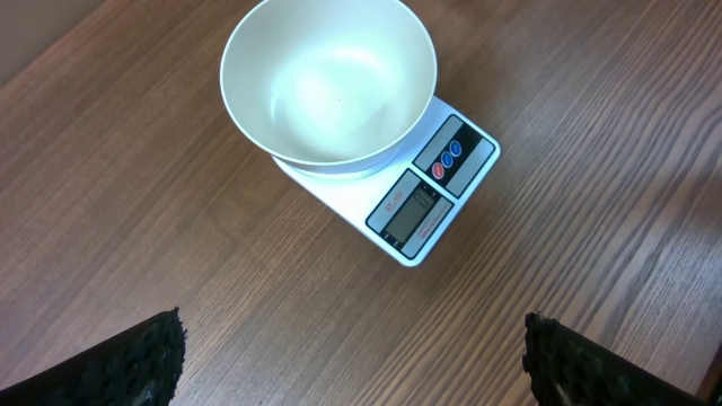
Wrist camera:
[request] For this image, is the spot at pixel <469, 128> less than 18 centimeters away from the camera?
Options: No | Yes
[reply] No
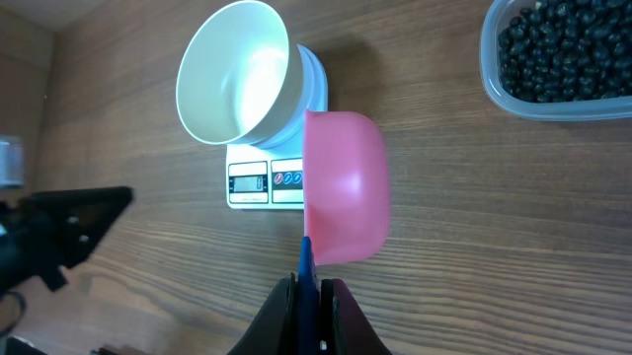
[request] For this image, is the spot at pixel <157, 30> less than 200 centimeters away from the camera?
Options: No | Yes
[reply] Yes
